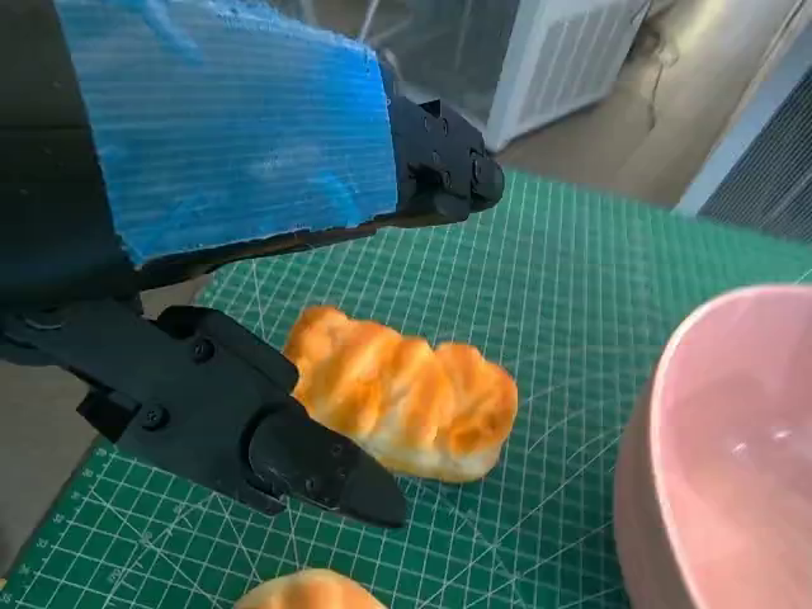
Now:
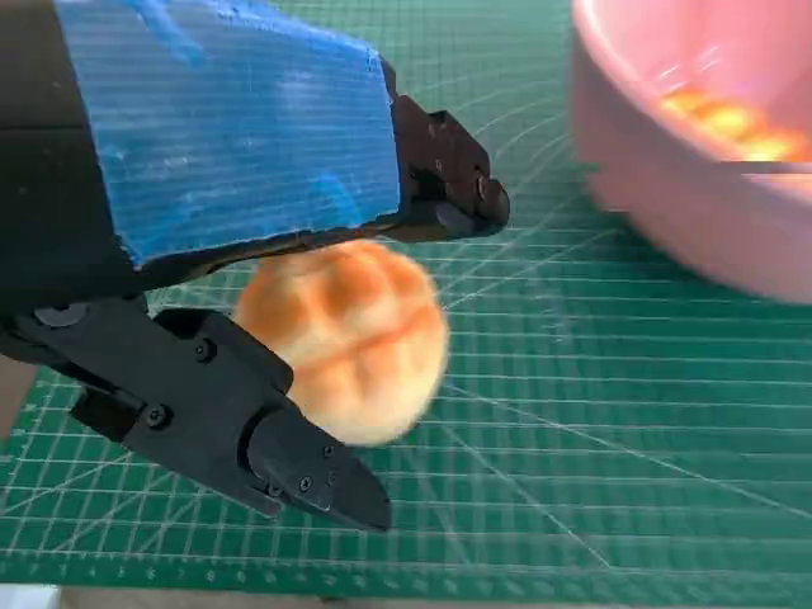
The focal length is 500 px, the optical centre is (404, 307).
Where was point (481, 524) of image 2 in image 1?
out of view
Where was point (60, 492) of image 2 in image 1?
out of view
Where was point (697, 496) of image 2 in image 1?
out of view
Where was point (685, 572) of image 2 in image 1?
out of view
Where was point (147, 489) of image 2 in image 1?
out of view
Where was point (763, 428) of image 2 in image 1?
out of view
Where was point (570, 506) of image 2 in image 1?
out of view
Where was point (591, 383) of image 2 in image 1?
out of view
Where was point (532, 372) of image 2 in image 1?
out of view
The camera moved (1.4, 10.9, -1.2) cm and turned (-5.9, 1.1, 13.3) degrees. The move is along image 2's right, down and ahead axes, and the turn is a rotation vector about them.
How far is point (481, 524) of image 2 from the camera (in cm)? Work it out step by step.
Match in image 1: out of view, so can't triangulate
Depth: about 16.2 cm
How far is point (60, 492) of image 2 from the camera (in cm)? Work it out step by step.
Match in image 1: out of view, so can't triangulate
Depth: about 16.7 cm
